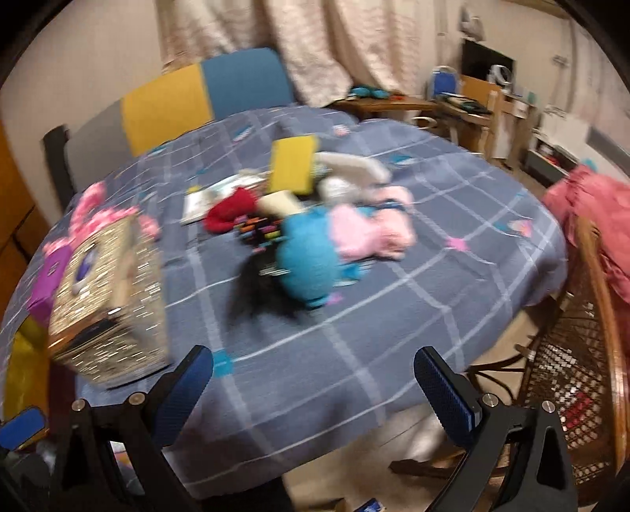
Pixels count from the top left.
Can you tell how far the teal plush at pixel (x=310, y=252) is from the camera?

Estimated at 20.8 centimeters.

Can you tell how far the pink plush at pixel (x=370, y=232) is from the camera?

Estimated at 25.1 centimeters.

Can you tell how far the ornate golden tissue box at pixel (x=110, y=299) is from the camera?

Estimated at 14.2 centimeters.

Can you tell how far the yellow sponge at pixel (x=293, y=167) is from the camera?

Estimated at 36.0 centimeters.

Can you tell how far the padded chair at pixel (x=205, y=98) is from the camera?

Estimated at 73.2 centimeters.

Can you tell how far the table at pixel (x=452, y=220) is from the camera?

Estimated at 31.8 centimeters.

